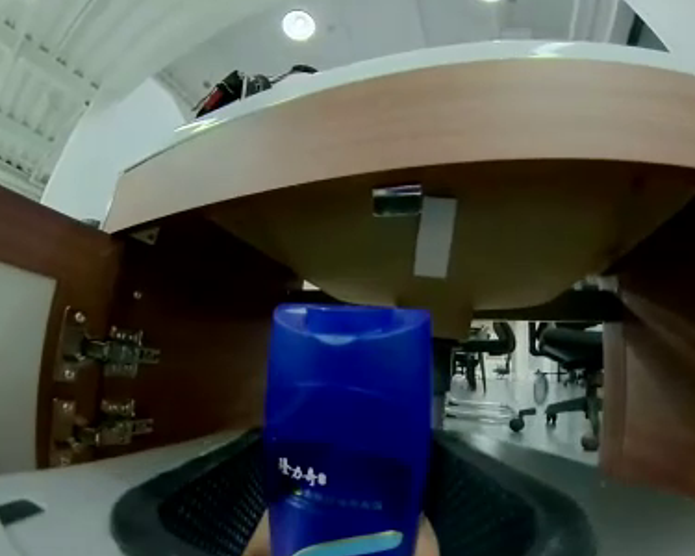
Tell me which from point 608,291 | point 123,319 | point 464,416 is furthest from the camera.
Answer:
point 464,416

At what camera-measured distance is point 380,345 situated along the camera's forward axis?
0.069 metres

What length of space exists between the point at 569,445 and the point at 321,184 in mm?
1244

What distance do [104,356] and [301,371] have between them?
0.770ft

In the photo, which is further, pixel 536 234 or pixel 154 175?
pixel 154 175

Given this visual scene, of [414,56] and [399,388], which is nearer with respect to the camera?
[399,388]

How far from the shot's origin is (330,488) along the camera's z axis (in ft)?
0.211

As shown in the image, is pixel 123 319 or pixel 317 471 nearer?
pixel 317 471

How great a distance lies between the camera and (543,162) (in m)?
0.097

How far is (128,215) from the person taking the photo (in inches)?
8.02

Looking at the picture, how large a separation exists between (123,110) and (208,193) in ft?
11.716

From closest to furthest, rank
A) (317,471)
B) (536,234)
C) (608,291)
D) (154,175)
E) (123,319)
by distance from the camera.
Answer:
1. (317,471)
2. (536,234)
3. (154,175)
4. (123,319)
5. (608,291)

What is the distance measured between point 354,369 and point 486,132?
112 mm

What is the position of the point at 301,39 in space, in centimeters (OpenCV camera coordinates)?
(-81.8, -422.5, 411.5)

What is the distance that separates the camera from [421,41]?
153.79 inches

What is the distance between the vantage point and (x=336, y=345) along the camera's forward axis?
6.8 centimetres

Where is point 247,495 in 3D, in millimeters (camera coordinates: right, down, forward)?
(-33, 70, 73)

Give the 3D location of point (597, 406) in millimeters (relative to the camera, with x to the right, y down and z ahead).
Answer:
(1043, 524, 861)

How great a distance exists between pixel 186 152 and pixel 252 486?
0.730 feet

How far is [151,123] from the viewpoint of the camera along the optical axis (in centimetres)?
277.6

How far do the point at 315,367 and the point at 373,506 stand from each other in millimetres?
43

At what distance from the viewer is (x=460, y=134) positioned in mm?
112

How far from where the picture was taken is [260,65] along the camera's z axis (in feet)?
15.202
